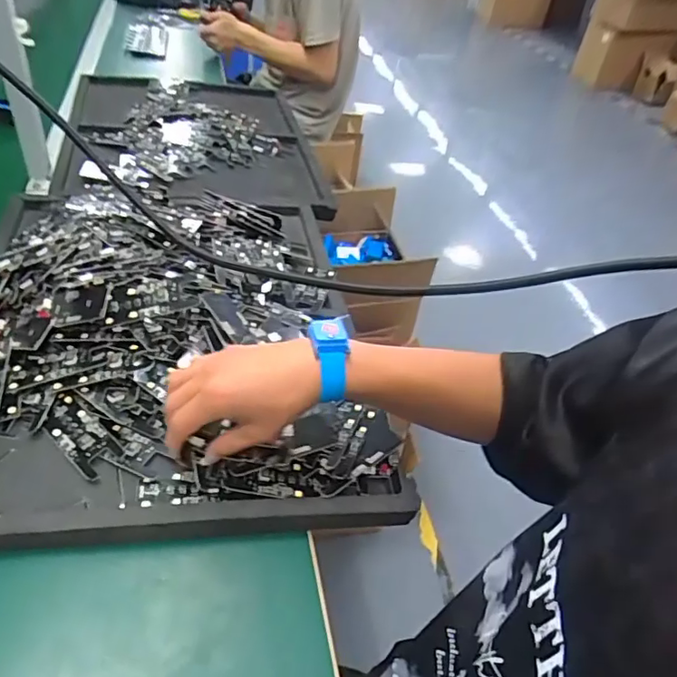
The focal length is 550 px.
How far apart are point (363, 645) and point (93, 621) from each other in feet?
2.828

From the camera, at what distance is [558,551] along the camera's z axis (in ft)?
1.012

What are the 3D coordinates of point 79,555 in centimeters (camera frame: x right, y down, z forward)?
(-20.6, 17.2, 40.3)

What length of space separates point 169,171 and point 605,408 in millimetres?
725

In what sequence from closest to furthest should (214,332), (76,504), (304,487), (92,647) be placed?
(92,647) < (76,504) < (304,487) < (214,332)

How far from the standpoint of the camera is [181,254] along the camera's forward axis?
0.631 m

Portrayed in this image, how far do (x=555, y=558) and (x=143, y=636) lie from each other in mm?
283

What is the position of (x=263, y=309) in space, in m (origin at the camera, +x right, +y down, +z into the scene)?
(-0.086, -0.030, 0.618)

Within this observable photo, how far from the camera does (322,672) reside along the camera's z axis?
375 mm

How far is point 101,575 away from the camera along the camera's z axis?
1.296 ft

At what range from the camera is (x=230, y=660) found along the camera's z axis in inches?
14.54

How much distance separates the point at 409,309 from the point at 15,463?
2.764 feet

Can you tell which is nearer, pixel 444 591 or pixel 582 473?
pixel 582 473

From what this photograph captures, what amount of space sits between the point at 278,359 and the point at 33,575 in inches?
9.98

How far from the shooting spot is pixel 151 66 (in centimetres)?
136.5

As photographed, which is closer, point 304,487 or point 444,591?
point 304,487

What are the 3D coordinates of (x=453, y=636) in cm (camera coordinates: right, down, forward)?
(8.1, 21.3, 38.4)

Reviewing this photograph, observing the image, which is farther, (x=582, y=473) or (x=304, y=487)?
(x=304, y=487)

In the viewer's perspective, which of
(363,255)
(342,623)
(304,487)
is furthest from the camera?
(363,255)

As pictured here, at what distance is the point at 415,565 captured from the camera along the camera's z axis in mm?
1233

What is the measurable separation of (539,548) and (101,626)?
0.306 meters

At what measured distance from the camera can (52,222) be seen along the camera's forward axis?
700 millimetres

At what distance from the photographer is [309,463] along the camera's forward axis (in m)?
0.477
